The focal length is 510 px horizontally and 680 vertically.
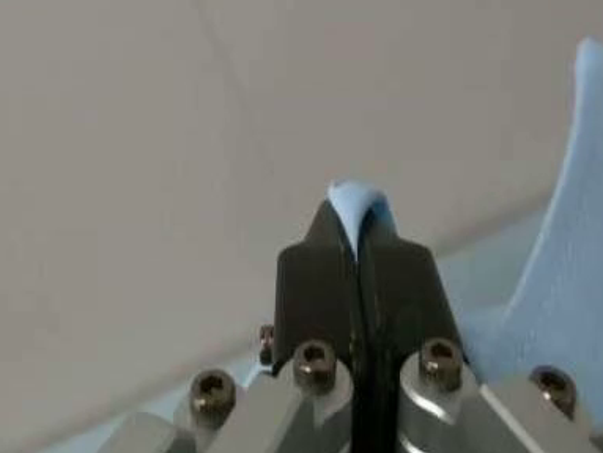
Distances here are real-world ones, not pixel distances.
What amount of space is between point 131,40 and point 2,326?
0.395 meters

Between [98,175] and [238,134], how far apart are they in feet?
0.584

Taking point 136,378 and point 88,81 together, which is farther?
point 136,378

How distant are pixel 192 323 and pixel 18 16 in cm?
36.8

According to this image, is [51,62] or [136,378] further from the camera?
[136,378]

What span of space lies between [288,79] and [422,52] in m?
0.153

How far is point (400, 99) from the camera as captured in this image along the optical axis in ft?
1.984

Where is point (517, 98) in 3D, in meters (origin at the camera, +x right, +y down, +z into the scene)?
(0.256, -0.114, 0.612)

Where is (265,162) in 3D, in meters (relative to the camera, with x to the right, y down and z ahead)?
(-0.045, -0.059, 0.630)

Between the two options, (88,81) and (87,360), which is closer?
(88,81)

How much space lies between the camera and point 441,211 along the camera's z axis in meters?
0.676

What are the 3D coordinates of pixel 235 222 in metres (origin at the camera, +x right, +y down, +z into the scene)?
(-0.087, -0.004, 0.667)

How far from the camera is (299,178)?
644 millimetres

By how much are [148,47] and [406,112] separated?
0.987 feet

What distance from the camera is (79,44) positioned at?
553 millimetres

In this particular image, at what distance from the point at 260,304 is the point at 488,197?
328 millimetres

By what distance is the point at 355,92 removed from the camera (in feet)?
1.955

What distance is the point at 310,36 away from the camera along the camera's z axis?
0.565 m

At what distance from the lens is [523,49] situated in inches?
23.04

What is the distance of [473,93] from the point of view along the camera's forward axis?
1.988 ft

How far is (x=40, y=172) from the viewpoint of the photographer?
617 mm
